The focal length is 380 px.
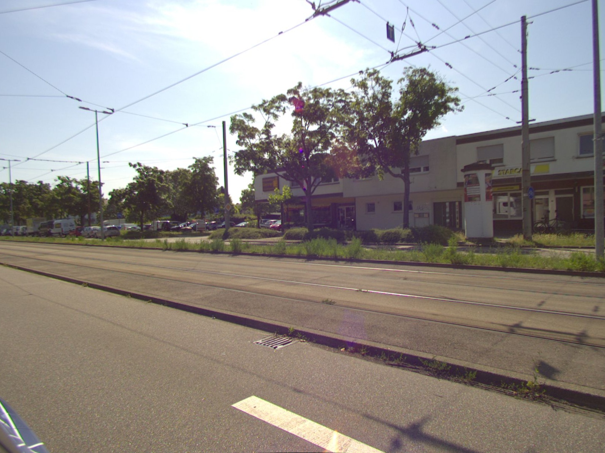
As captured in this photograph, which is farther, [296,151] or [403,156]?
[296,151]

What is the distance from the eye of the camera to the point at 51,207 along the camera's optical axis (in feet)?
213

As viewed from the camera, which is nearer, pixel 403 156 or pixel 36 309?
pixel 36 309

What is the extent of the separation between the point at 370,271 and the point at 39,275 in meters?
11.2

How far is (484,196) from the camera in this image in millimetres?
19731

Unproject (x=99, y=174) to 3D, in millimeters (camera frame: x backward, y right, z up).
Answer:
(-29164, -15652, 3944)

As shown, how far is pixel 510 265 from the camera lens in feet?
32.0

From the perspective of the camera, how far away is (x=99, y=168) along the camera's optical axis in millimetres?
29193

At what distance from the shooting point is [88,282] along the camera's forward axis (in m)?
10.5

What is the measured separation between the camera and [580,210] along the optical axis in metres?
24.1

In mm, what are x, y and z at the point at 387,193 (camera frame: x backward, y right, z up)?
(-30918, 6996, 2641)

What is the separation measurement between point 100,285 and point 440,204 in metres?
26.6

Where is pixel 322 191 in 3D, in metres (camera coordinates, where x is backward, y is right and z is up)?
(-35.58, 1.89, 3.24)

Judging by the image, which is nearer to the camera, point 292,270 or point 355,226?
point 292,270

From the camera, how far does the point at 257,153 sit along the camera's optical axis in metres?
26.1

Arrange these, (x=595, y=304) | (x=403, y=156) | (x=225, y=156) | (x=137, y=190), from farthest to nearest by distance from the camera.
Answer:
1. (x=137, y=190)
2. (x=225, y=156)
3. (x=403, y=156)
4. (x=595, y=304)

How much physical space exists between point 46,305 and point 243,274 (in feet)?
15.4

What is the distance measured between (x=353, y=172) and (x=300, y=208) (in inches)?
430

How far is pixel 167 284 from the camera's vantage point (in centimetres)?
933

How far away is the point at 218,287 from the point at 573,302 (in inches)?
275

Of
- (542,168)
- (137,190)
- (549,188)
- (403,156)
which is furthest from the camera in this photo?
(137,190)

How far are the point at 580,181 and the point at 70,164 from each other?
108 feet

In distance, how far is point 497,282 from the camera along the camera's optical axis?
8196mm
